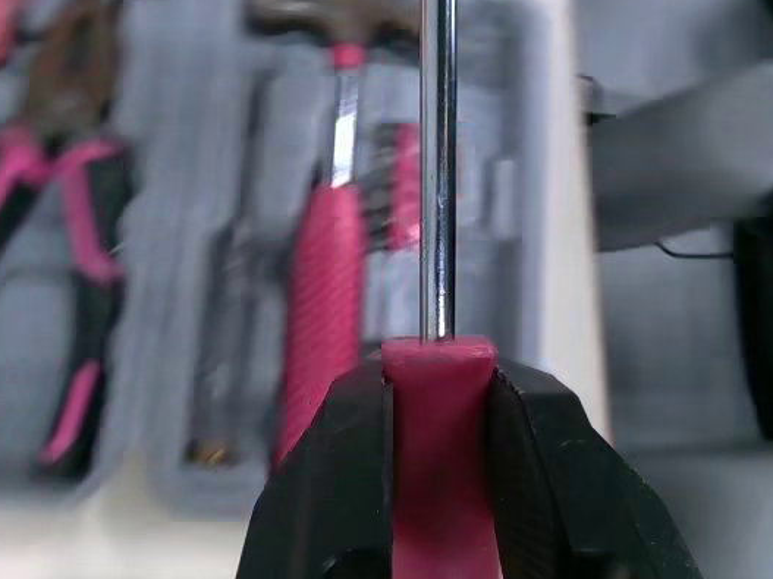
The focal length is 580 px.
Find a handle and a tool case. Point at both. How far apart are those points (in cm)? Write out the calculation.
Handle: pixel (96, 173), depth ≈ 17.8 cm
Tool case: pixel (181, 115), depth ≈ 18.8 cm
Gap across the image ≈ 3.2 cm
Depth gap = 18.8 - 17.8 = 1.0 cm
Distance = √(gap across the image² + depth gap²) = √(3.2² + 1.0²) = 3.4 cm
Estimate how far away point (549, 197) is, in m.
0.22
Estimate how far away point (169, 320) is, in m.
0.17
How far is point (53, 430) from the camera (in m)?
0.17
